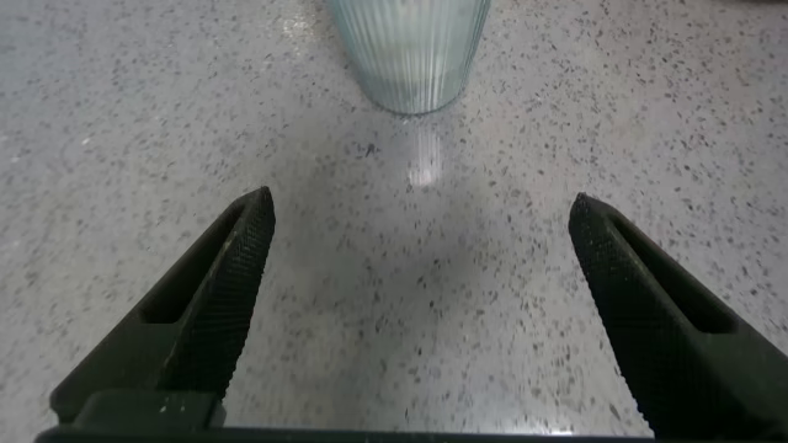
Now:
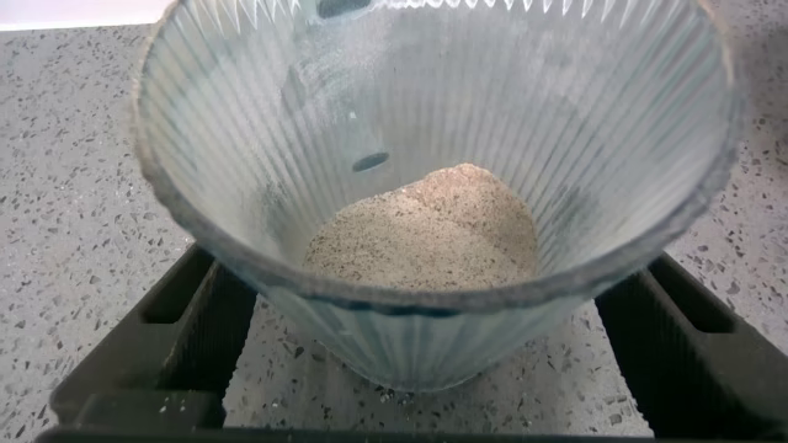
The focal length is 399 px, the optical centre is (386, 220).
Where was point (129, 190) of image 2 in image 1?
[215, 39]
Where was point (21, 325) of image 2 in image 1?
[187, 126]
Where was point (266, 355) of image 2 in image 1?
[335, 114]
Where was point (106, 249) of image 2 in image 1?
[217, 77]
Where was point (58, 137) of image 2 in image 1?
[147, 12]
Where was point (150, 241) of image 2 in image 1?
[243, 68]
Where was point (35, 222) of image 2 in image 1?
[163, 70]
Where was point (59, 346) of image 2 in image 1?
[215, 131]
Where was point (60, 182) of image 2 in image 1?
[166, 43]
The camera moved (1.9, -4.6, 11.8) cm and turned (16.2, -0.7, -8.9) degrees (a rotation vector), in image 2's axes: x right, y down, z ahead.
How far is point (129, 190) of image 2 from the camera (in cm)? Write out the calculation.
Match in image 1: (215, 39)
Lens distortion: small
Without the rotation = (215, 39) rotated by (-16.2, 0.7, 8.9) degrees = (254, 142)
Shift in x = 254 − 129 = 125 px
Pixels from centre = 254 − 386 = -132 px
Depth = (focal length × move right − pixels from centre × move ahead) ÷ shift = (399 × 1.9 − (-132) × 11.8) ÷ 125 = (758.1 − (-1557.6)) ÷ 125 = 2315.7 ÷ 125 = 18.5 cm
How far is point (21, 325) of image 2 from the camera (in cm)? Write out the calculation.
Match in image 1: (187, 126)
Lens distortion: small
Without the rotation = (187, 126) rotated by (-16.2, 0.7, 8.9) degrees = (208, 212)
Shift in x = 208 − 21 = 187 px
Pixels from centre = 208 − 386 = -178 px
Depth = (focal length × move right − pixels from centre × move ahead) ÷ shift = (399 × 1.9 − (-178) × 11.8) ÷ 187 = (758.1 − (-2100.4)) ÷ 187 = 2858.5 ÷ 187 = 15.3 cm
